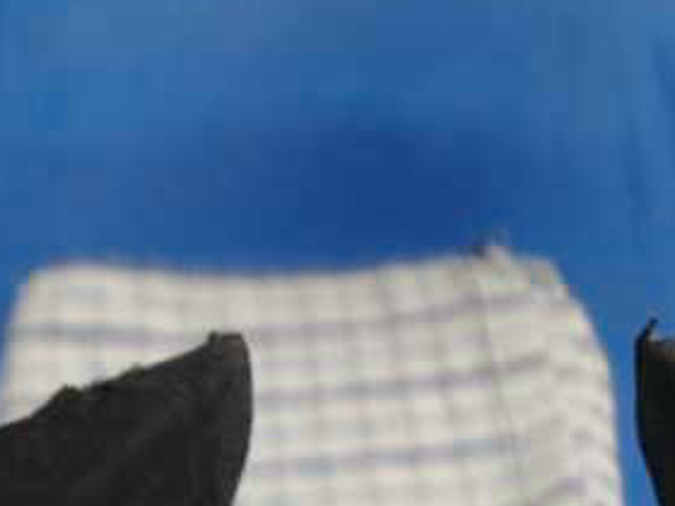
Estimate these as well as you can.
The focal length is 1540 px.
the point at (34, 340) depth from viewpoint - 0.48 m.
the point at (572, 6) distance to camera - 0.61 m.
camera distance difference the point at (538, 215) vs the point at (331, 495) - 0.09 m.
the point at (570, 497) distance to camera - 0.42 m.
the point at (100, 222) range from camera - 0.53 m.
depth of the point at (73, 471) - 0.10 m.
